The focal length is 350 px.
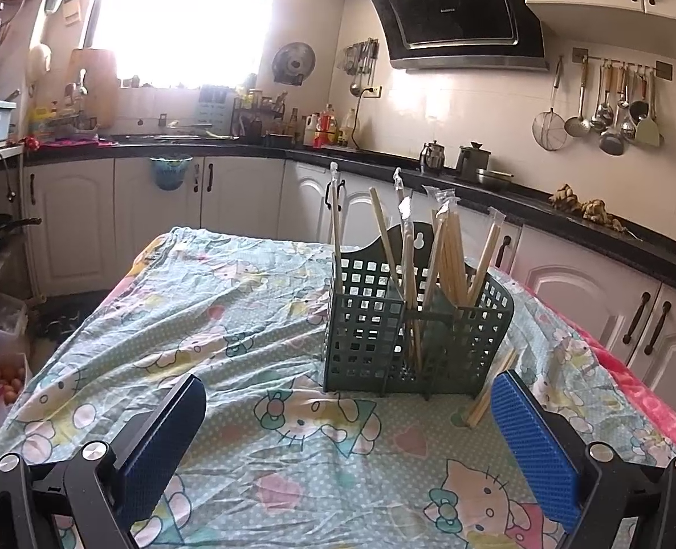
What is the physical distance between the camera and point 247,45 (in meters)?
1.812

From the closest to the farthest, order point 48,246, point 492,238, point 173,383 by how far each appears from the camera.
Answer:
1. point 173,383
2. point 492,238
3. point 48,246

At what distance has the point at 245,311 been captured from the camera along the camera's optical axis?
1.483 feet

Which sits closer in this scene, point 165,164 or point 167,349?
point 167,349

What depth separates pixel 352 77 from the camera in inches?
78.72

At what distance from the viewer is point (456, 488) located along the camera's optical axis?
230mm

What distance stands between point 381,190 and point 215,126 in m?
1.247

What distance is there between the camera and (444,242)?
1.126 ft

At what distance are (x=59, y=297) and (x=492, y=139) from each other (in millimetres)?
2031

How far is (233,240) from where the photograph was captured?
71.8cm

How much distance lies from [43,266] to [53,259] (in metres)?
0.065

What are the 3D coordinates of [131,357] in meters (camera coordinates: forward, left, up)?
(0.317, 0.218, -0.086)

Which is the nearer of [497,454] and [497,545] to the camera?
[497,545]

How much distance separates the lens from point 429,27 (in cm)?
133.1

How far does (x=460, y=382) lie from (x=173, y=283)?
0.419 m

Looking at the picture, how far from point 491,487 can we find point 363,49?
7.577ft

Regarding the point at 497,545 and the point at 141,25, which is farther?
the point at 141,25

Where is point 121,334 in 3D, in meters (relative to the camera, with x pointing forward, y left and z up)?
(0.347, 0.251, -0.067)

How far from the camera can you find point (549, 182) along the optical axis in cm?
117.9

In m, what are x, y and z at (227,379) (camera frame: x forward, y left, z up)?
(0.323, 0.109, -0.102)

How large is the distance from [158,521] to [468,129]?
168.5 centimetres

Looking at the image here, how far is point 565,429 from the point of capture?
71mm

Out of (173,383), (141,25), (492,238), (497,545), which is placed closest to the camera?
(497,545)
